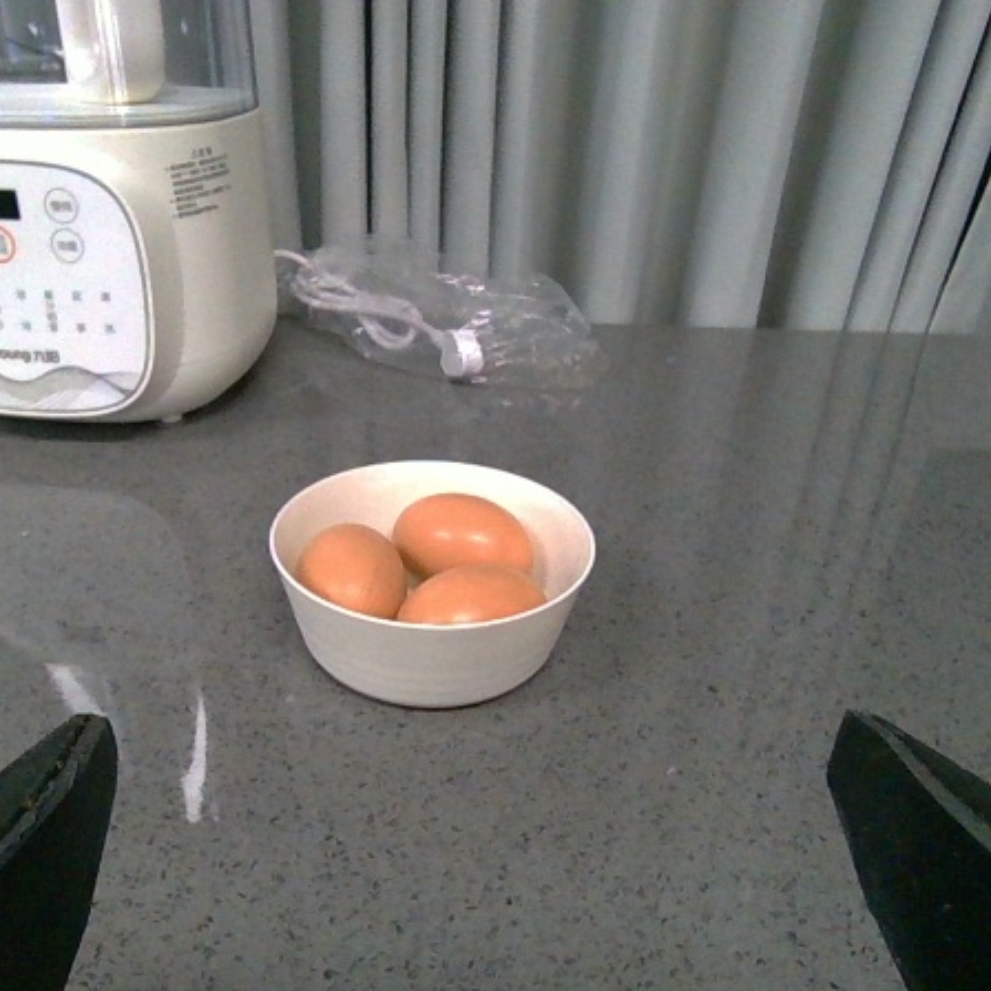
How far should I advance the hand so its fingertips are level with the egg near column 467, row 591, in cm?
17.4
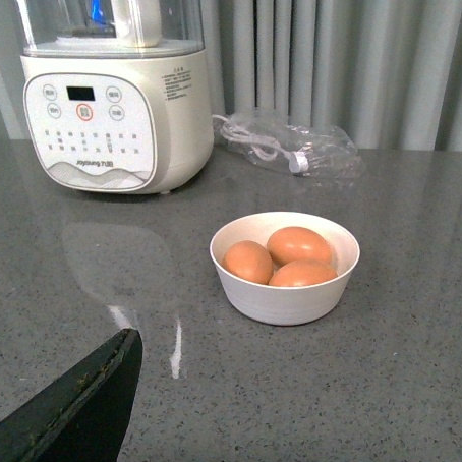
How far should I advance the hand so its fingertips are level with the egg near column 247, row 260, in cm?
19.4
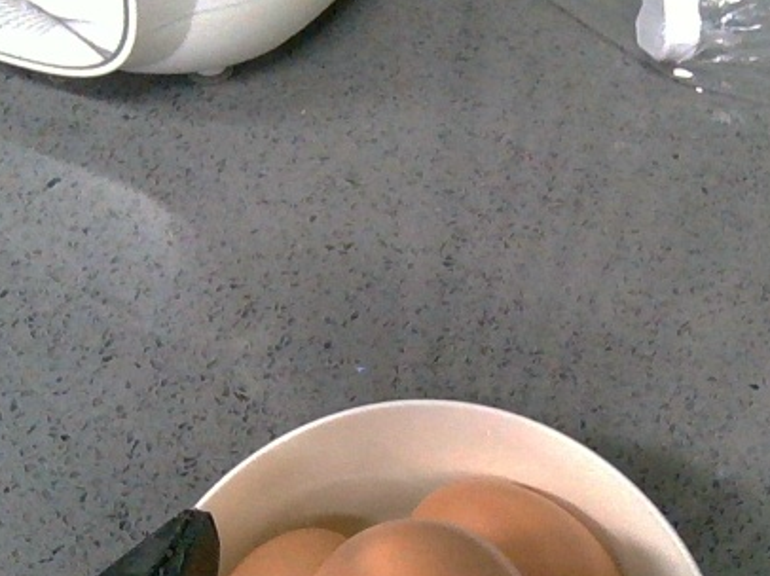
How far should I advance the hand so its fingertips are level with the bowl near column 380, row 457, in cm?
6.6
